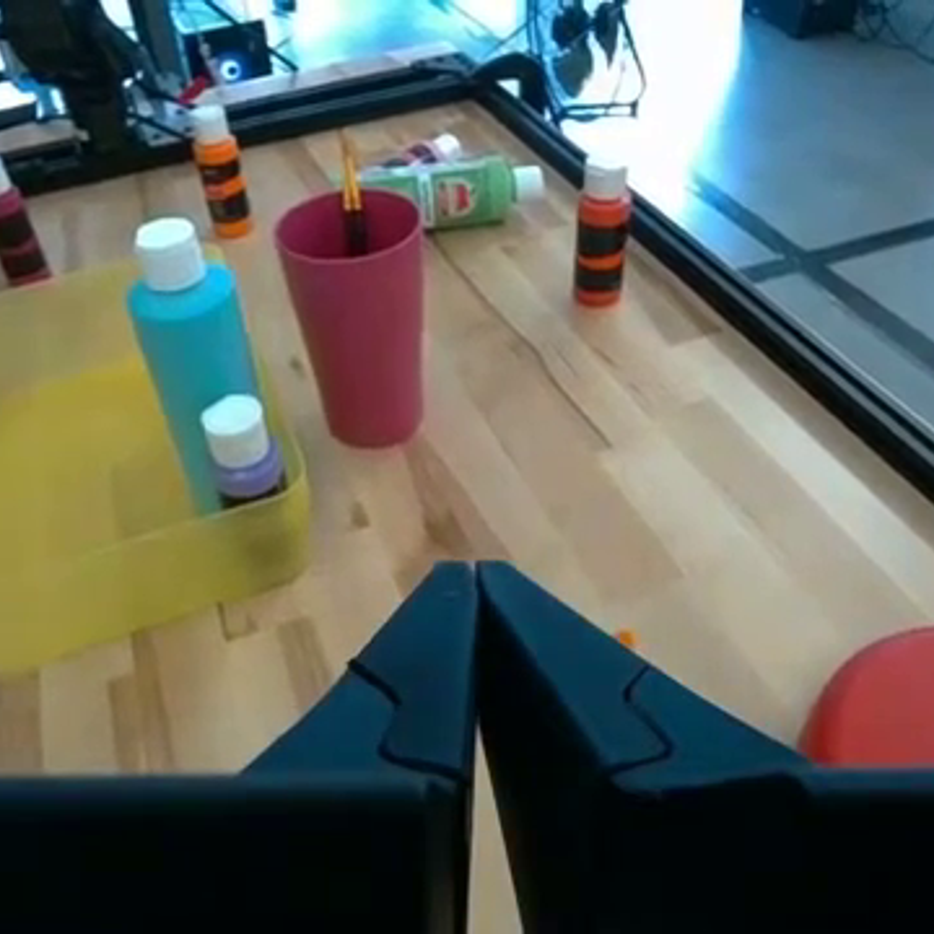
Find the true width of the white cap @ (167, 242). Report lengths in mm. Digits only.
26

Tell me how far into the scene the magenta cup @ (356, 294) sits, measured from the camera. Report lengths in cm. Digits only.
41.4

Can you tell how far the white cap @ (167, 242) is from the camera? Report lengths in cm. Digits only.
35.3

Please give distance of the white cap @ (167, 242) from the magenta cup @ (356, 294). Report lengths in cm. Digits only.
9.8

